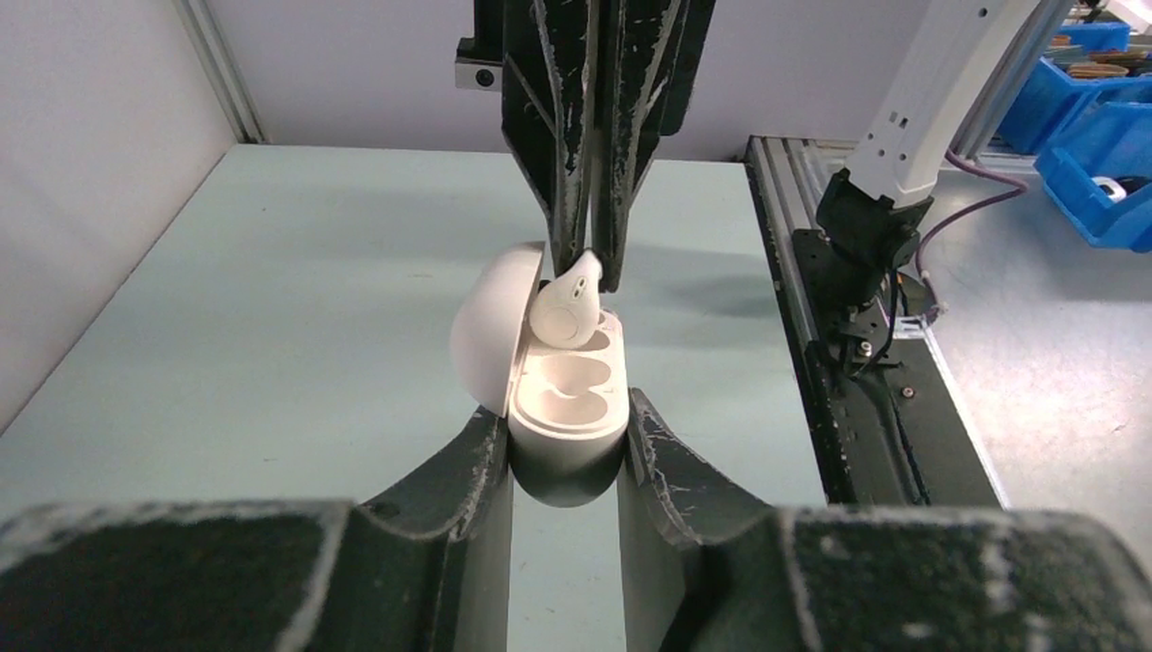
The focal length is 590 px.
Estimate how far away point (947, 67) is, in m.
0.412
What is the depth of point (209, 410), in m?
0.520
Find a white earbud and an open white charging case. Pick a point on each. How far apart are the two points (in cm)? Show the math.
White earbud: at (565, 307), depth ≈ 13.5 cm
Open white charging case: at (568, 402), depth ≈ 11.4 cm
Gap in the image plane ≈ 1.9 cm
Depth gap = 13.5 - 11.4 = 2.1 cm
Distance = √(gap in the image plane² + depth gap²) = √(1.9² + 2.1²) = 2.8 cm
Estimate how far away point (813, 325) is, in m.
0.597
